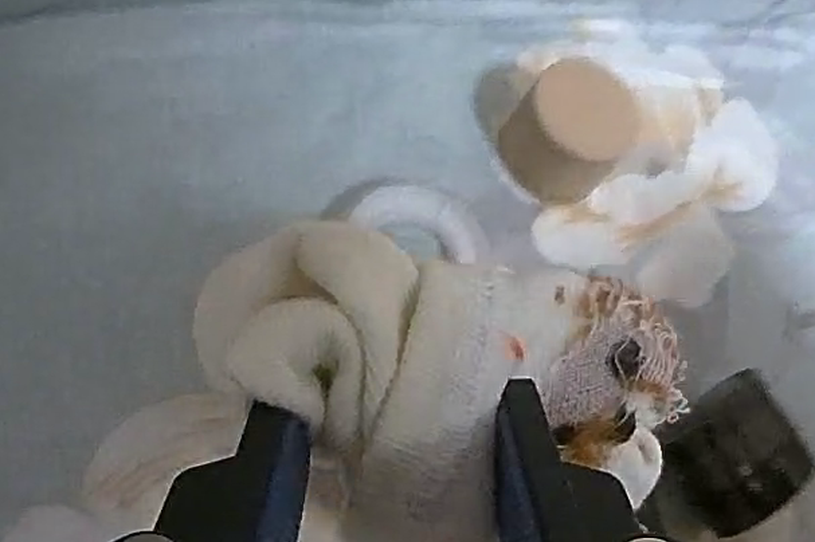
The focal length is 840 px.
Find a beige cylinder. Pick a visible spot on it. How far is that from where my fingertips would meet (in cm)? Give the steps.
Where the fingertips would meet: pixel (396, 426), depth ≈ 13.1 cm
Beige cylinder: pixel (572, 125), depth ≈ 22.8 cm
Forward = object depth − fingertip depth = 22.8 − 13.1 = 9.7 cm
Right of the fingertips ≈ 4.9 cm
Down from the fingertips ≈ -5.8 cm
Total distance = √(forward² + right² + down²) = √(9.7² + 4.9² + (-5.8)²) = 12.3 cm
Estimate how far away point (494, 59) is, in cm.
25.5
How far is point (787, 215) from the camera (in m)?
0.261
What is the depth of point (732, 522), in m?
0.179
